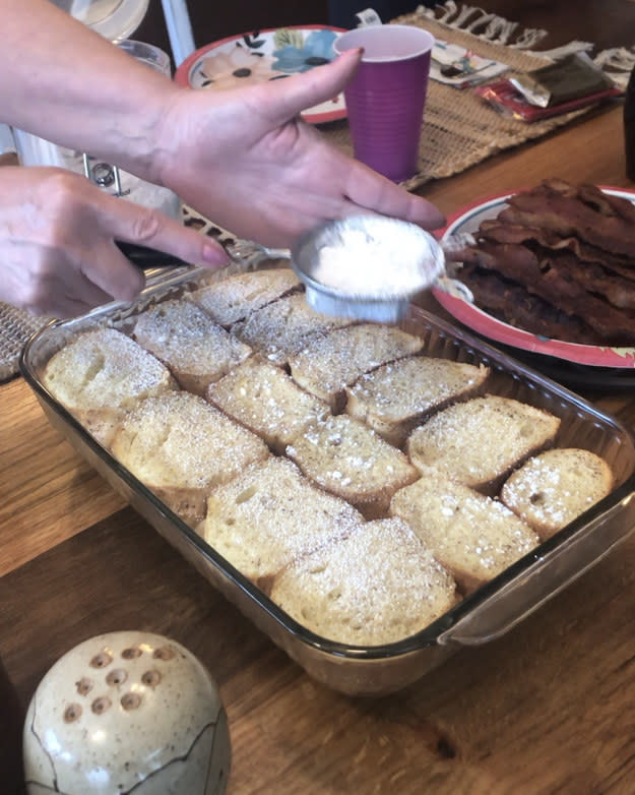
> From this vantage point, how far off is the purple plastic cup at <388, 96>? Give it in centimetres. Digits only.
101.2
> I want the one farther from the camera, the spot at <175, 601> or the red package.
red package
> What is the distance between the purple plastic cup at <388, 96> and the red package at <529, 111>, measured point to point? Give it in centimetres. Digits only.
18.3
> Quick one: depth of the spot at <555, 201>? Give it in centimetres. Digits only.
90.6
